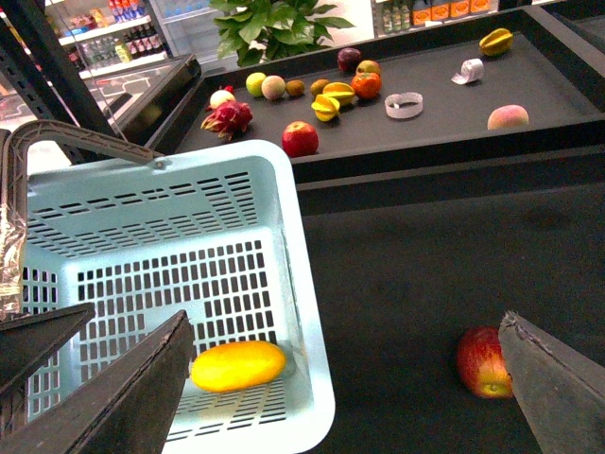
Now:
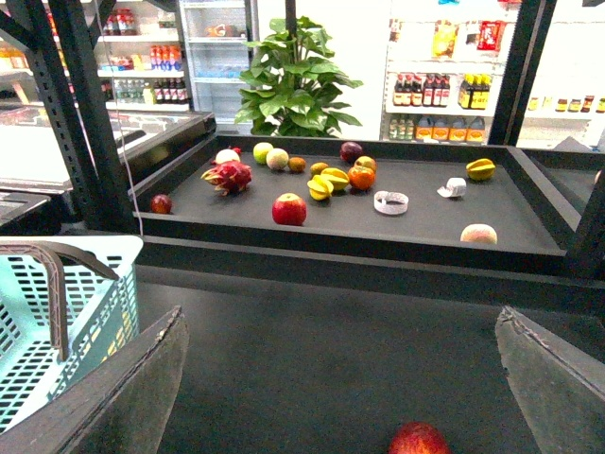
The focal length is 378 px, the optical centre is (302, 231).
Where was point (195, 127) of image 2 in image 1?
[179, 74]
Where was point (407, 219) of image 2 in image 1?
[426, 119]
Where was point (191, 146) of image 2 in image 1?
[181, 96]
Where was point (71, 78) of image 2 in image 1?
[33, 55]
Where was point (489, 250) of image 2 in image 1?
[521, 132]
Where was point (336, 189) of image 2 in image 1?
[342, 105]
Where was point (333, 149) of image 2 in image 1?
[329, 61]
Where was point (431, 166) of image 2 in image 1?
[440, 53]
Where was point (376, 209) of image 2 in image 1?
[390, 116]
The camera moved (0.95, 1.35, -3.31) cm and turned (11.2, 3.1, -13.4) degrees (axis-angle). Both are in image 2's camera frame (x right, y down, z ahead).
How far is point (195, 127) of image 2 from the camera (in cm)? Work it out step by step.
In image 1: (179, 74)
Lens distortion: small
Without the rotation = (179, 74) rotated by (-11.2, -3.1, 13.4) degrees = (195, 128)
Disparity in y = 128 − 127 = 1 px, too small to triangulate
Depth ≈ 146.3 cm
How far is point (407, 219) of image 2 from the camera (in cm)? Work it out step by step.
In image 1: (426, 119)
Lens distortion: small
Without the rotation = (426, 119) rotated by (-11.2, -3.1, 13.4) degrees = (414, 224)
Disparity in x = 414 − 407 = 7 px, too small to triangulate
Depth ≈ 106.7 cm
